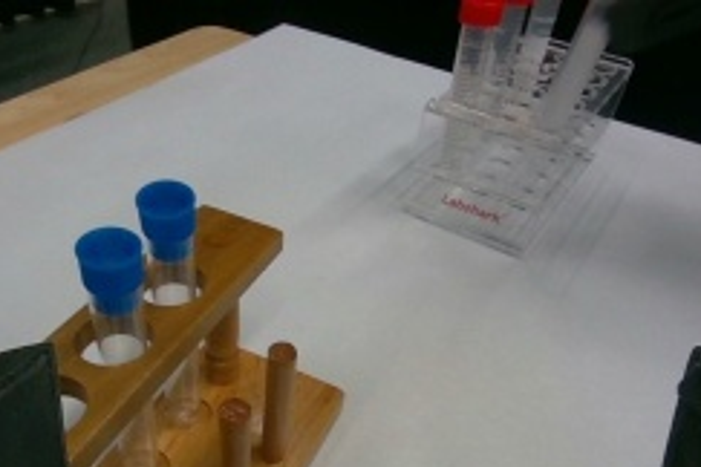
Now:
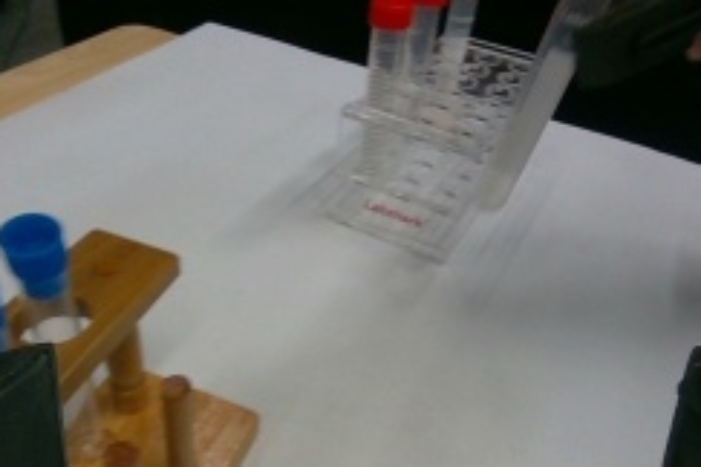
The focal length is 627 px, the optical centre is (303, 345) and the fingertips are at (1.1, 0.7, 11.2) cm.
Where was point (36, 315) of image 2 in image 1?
[158, 279]
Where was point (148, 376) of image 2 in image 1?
[240, 350]
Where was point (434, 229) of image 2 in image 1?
[511, 224]
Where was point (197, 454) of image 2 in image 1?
[289, 423]
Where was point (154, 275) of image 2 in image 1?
[261, 249]
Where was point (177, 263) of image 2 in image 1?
[281, 239]
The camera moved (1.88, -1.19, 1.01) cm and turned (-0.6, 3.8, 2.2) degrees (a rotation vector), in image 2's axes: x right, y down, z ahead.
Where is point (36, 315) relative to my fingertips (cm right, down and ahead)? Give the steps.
Match in image 1: (158, 279)
Lens distortion: small
With the camera's turn undone = (158, 279) rotated by (0.6, -3.8, -2.2) degrees = (111, 278)
Disparity in x = 111 - 36 = 75 px
Pixels from centre = 111 - 303 = -192 px
Depth = (focal length × move right - pixels from centre × move ahead) / disparity = (627 × 1.88 - (-192) × 1.01) / 75 = (1178.76 - (-193.92)) / 75 = 1372.68 / 75 = 18.3 cm
Right of the camera = (x - centre x) × depth / focal length = (36 - 303) × 18.3 / 627 = -7.8 cm
Down from the camera = (y - centre y) × depth / focal length = (315 - 345) × 18.3 / 627 = -0.9 cm
Offset = (right, down, depth) - fingertips = (-7.8, -0.9, 18.3) - (1.1, 0.7, 11.2) = (-8.9, -1.6, 7.1) cm
If I closed now, would that point be between the fingertips? no
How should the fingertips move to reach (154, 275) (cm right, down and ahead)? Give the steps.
Match in image 1: (261, 249)
Lens distortion: small
With the camera's turn undone = (261, 249) rotated by (0.6, -3.8, -2.2) degrees = (215, 244)
Disparity in x = 215 - 154 = 61 px
Pixels from centre = 215 - 303 = -88 px
Depth = (focal length × move right - pixels from centre × move ahead) / disparity = (627 × 1.88 - (-88) × 1.01) / 61 = (1178.76 - (-88.88)) / 61 = 1267.64 / 61 = 20.8 cm
Right of the camera = (x - centre x) × depth / focal length = (154 - 303) × 20.8 / 627 = -4.9 cm
Down from the camera = (y - centre y) × depth / focal length = (275 - 345) × 20.8 / 627 = -2.3 cm
Offset = (right, down, depth) - fingertips = (-4.9, -2.3, 20.8) - (1.1, 0.7, 11.2) = (-6.0, -3.0, 9.6) cm
If I closed now, would that point be between the fingertips? no
